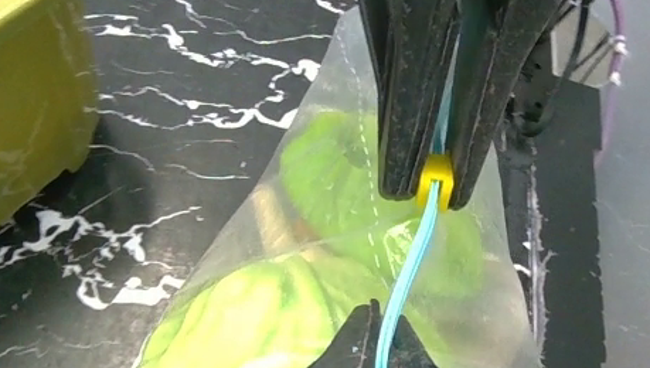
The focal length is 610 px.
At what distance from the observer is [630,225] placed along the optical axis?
459mm

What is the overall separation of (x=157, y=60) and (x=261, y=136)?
0.093 meters

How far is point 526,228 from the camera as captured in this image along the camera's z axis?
443mm

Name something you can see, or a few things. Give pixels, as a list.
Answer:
- light-blue zipper [409,259]

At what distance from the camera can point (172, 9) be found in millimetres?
484

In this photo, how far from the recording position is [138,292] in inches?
14.91

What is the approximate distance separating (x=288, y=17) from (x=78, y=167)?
0.196m

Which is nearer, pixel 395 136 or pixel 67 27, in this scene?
pixel 395 136

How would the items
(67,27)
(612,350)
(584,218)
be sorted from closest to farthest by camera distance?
1. (67,27)
2. (612,350)
3. (584,218)

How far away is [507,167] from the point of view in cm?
46.6

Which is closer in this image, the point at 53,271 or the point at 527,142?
the point at 53,271

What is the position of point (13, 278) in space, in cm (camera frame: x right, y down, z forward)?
(-18.1, 5.6, 37.2)

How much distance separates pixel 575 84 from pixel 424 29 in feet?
1.446

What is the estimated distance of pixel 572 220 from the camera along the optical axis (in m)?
0.450

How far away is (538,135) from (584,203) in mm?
65

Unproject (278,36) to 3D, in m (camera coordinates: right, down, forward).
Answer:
(-0.034, -0.112, 0.488)

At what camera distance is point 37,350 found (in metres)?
0.355

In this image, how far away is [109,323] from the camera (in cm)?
36.7
